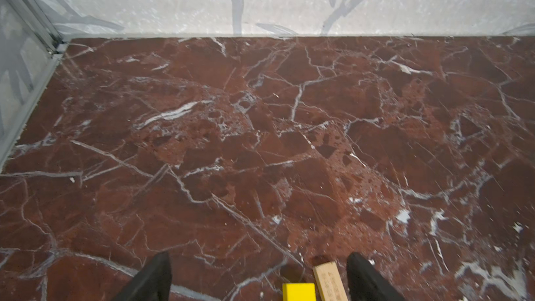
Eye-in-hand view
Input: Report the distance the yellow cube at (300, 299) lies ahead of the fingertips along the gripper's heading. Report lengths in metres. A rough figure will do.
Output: About 0.07 m.
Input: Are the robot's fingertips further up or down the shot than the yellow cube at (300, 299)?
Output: The robot's fingertips are further up in the shot.
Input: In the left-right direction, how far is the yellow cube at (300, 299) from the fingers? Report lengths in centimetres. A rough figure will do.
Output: It's 4 cm to the right.
